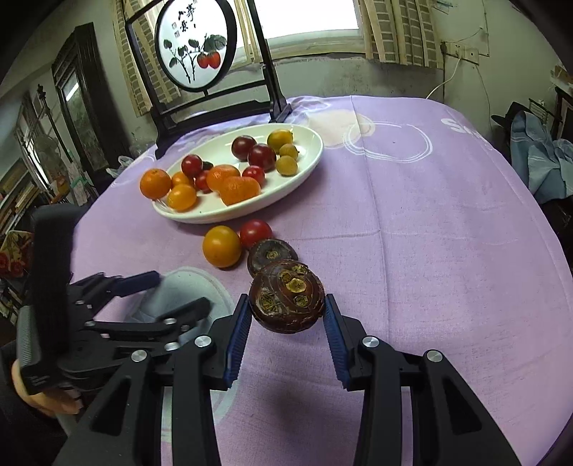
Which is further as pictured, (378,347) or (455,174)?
(455,174)

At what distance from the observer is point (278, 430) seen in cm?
10.7

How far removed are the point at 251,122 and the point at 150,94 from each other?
1.043ft

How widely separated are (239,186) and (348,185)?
0.12 meters

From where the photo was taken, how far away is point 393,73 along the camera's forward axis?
699 millimetres

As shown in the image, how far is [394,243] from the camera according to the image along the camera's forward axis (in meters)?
0.18

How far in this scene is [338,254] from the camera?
19.1cm

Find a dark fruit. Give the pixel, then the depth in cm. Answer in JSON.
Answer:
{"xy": [287, 303], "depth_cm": 10.6}

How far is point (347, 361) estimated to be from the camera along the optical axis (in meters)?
0.07

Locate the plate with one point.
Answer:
[308,157]

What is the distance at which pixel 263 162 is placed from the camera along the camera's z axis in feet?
0.91

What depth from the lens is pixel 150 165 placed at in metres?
0.47

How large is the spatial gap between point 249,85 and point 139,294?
45.4cm

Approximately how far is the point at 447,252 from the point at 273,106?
1.361 ft

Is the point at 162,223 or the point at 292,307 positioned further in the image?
the point at 162,223

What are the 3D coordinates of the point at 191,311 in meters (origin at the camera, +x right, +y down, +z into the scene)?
(-0.073, 0.051, 0.152)

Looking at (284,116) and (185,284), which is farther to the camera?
(284,116)

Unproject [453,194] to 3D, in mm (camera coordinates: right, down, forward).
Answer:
(193, -58, 200)

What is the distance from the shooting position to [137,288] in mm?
182
